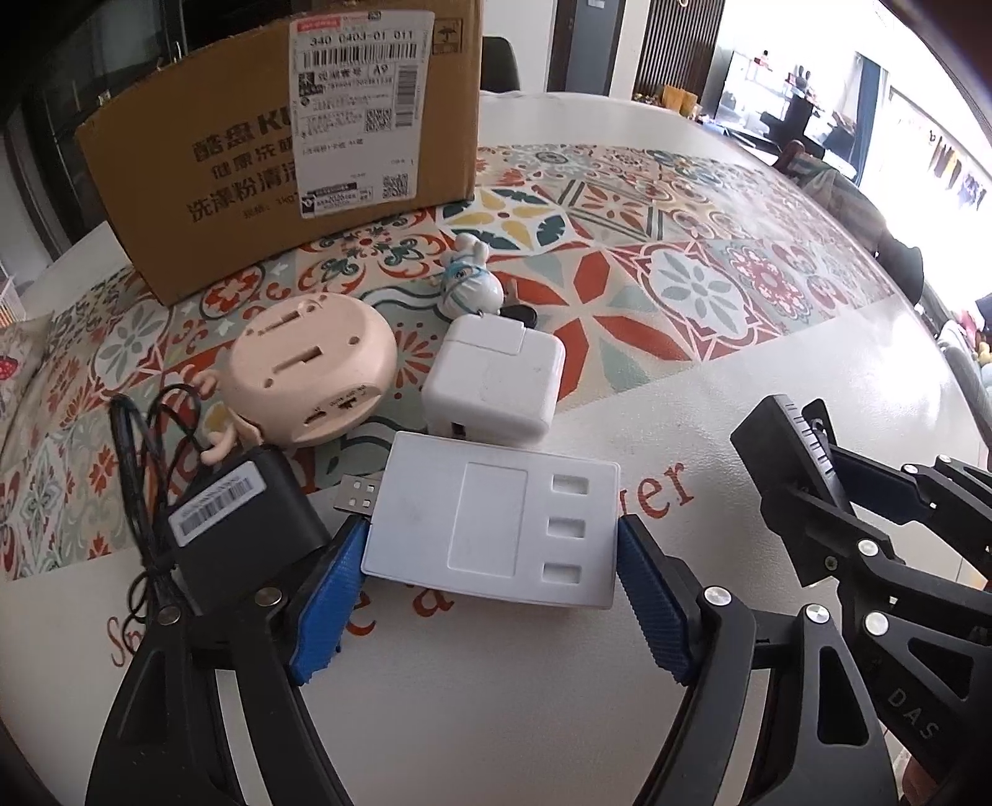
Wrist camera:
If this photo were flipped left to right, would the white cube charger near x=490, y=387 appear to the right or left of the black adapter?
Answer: left
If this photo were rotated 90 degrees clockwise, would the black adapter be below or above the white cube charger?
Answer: above
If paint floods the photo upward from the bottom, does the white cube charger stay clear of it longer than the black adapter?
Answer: yes
